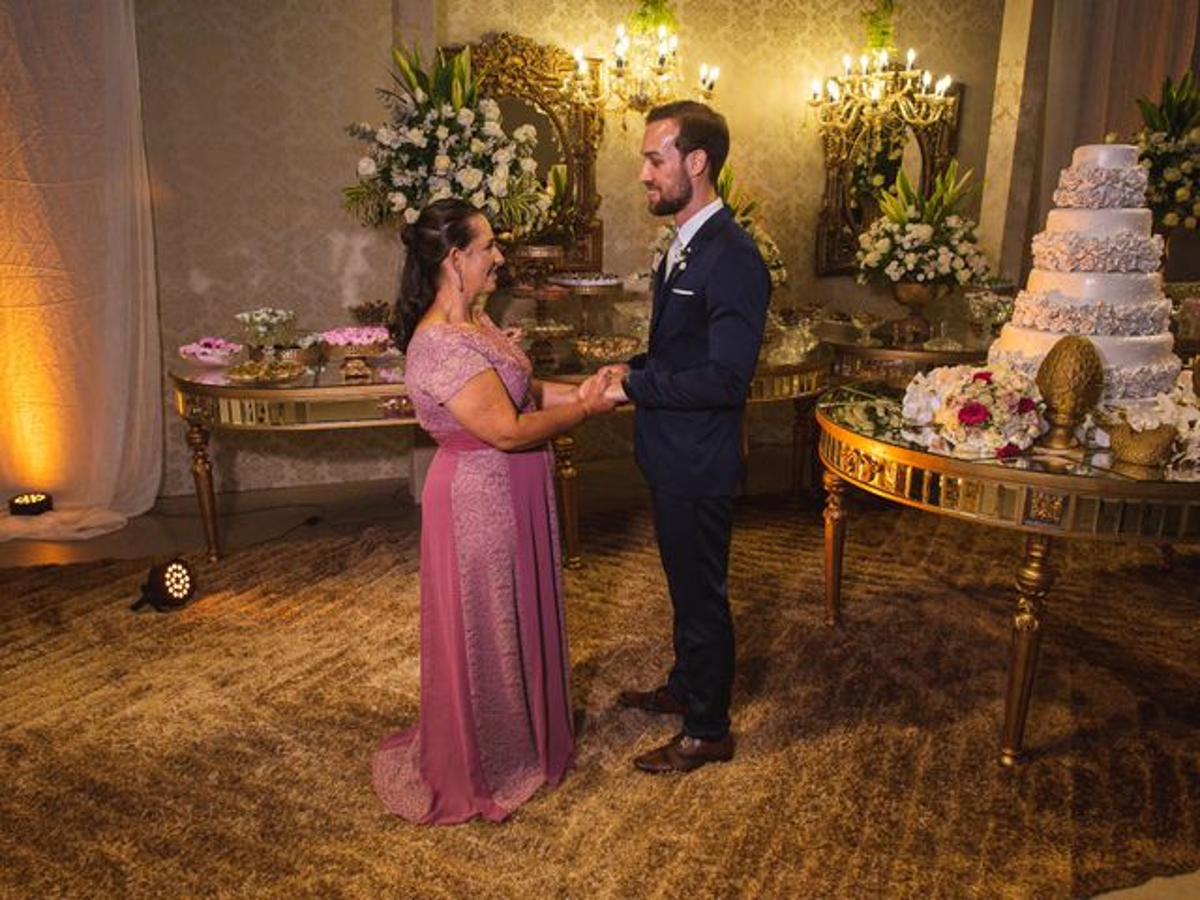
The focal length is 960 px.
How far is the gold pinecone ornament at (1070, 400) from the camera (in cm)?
313.1
